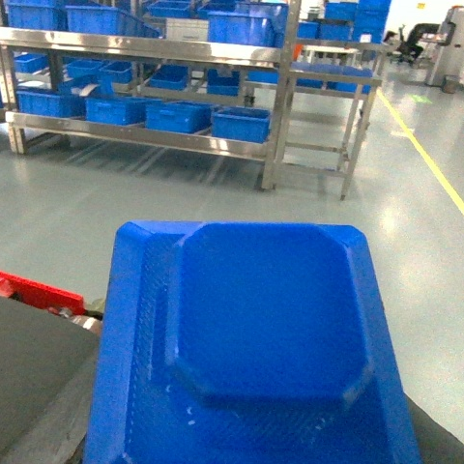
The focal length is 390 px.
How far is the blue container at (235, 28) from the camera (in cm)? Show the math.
Actual size ~ 36.5 cm
Opposite edges: (209, 26), (273, 31)
Size in pixels = sqrt((273 - 209)**2 + (31 - 26)**2) = 64 px
Distance from the camera = focal length * actual size / size in pixels = 390 * 36.5 / 64 = 222.4 cm
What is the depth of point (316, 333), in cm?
6.2
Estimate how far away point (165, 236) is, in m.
0.07
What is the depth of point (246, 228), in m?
0.07
